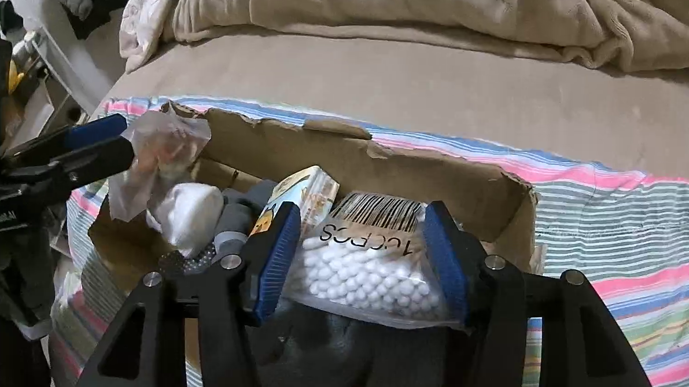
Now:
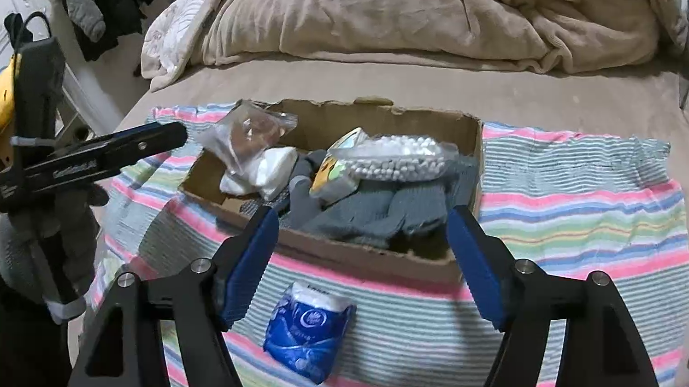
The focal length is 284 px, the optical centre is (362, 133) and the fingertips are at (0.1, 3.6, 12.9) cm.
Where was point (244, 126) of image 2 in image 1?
[147, 145]
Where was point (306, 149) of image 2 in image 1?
[253, 174]
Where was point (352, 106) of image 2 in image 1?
[302, 132]
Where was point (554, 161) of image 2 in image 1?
[616, 220]
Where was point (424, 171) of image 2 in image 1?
[408, 313]
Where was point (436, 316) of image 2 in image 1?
out of view
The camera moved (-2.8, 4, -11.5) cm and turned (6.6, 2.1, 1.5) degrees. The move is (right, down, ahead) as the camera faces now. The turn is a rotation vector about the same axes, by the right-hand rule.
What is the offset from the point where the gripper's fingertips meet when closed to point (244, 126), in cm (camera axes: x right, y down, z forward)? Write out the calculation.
In image 1: (147, 145)
Lens distortion: too large to triangulate
Depth ≈ 25.4 cm
Right of the camera ≈ -11.3 cm
Down from the camera ≈ -0.7 cm
Offset = (right, down, depth) - fingertips = (-11.3, -0.7, 25.4) - (0.1, 3.6, 12.9) = (-11.4, -4.3, 12.5) cm
Between the fingers? no
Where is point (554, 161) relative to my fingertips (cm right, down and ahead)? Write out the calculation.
In image 1: (616, 220)
Lens distortion: too large to triangulate
Depth ≈ 24.1 cm
Right of the camera ≈ 19.6 cm
Down from the camera ≈ 2.8 cm
Offset = (right, down, depth) - fingertips = (19.6, 2.8, 24.1) - (0.1, 3.6, 12.9) = (19.5, -0.8, 11.2) cm
Between the fingers? no
